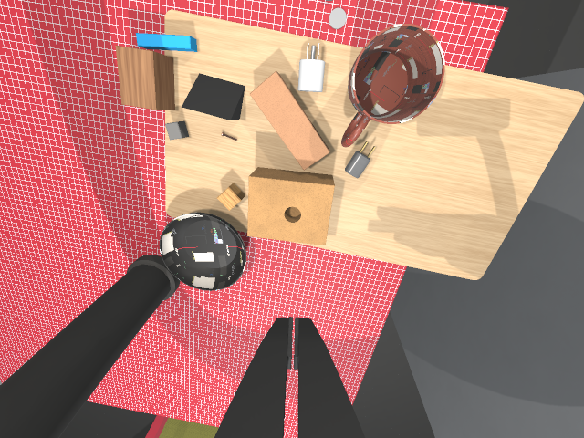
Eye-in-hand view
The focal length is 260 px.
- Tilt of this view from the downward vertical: 23 degrees
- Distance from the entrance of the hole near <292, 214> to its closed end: 2.1 cm
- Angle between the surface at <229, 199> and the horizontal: 0 degrees
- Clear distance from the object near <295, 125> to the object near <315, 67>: 0.9 cm
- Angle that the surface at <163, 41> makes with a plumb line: 89 degrees
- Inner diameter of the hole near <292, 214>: 2.3 cm
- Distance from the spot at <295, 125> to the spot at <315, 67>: 6.9 cm
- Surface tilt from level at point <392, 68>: 0 degrees
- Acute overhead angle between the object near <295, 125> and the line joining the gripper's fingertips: 53 degrees
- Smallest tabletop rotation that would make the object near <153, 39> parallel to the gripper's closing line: 2 degrees
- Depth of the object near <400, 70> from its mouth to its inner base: 8.9 cm
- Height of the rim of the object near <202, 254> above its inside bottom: 3.2 cm
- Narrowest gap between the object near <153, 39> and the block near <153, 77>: 0.5 cm
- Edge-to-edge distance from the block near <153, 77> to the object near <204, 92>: 3.0 cm
